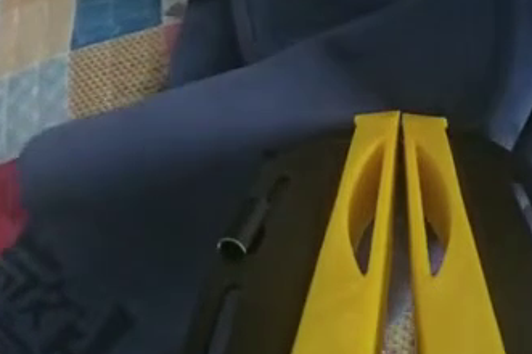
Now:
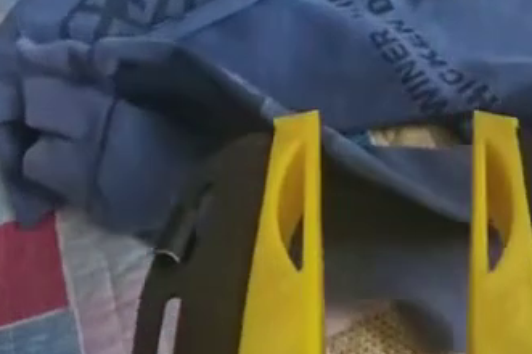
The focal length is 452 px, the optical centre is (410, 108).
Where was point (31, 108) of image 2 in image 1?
moved
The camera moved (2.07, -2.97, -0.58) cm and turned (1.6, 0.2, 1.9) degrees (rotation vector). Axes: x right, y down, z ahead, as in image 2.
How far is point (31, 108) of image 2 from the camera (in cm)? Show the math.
In image 1: it moved, so can't triangulate
Depth ≈ 21.9 cm
